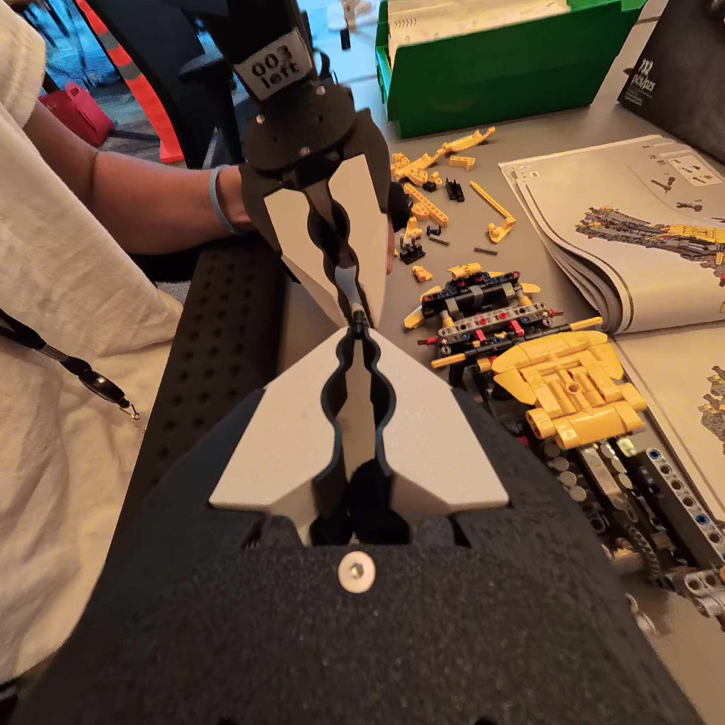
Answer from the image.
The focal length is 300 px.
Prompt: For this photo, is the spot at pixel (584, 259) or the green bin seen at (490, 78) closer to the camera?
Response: the spot at pixel (584, 259)

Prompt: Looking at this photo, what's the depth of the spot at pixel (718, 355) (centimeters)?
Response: 22.4 cm

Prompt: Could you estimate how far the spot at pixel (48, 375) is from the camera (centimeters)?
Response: 22.3 cm

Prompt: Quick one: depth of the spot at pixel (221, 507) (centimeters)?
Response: 6.3 cm

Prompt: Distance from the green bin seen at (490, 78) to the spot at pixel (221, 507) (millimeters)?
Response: 538 mm

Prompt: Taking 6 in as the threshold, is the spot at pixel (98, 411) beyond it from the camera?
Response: yes

